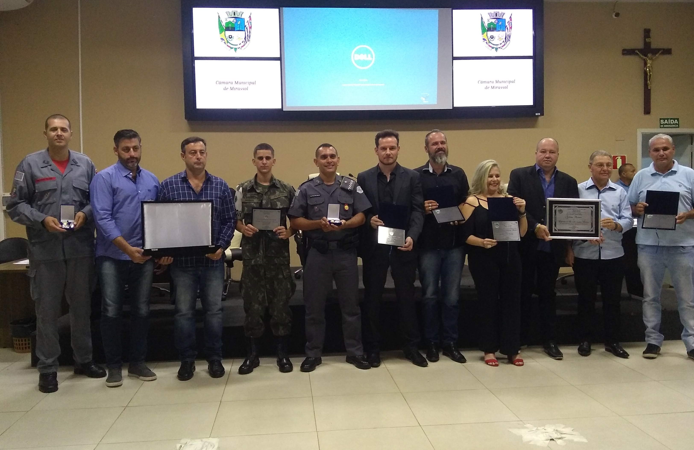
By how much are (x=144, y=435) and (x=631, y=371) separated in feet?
10.1

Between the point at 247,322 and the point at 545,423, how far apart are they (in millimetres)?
1937

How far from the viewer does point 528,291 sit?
343cm

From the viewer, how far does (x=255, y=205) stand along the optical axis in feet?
10.4

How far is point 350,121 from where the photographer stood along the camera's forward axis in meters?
5.41

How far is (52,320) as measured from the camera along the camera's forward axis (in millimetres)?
2979

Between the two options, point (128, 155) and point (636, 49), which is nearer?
point (128, 155)

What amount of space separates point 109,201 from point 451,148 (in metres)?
3.86

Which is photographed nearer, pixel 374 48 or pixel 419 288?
pixel 419 288

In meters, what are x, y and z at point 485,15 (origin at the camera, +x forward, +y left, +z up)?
(5.27, -1.58, 2.39)

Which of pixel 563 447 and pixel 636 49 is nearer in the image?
pixel 563 447

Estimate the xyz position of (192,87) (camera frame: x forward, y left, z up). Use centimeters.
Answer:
(506, 170, 151)

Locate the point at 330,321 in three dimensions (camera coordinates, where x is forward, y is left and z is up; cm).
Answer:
(356, 13, -74)

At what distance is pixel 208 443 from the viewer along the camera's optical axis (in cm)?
222

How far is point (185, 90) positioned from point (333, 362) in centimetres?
343

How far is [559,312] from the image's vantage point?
12.3ft

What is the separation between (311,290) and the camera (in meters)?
3.24

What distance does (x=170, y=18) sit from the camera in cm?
520

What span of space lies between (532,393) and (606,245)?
1.30 metres

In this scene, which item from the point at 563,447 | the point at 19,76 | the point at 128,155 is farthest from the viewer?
the point at 19,76

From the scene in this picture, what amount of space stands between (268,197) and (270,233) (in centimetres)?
25

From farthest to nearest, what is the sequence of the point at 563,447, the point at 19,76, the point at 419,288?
the point at 19,76 → the point at 419,288 → the point at 563,447

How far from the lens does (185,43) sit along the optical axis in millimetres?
5035
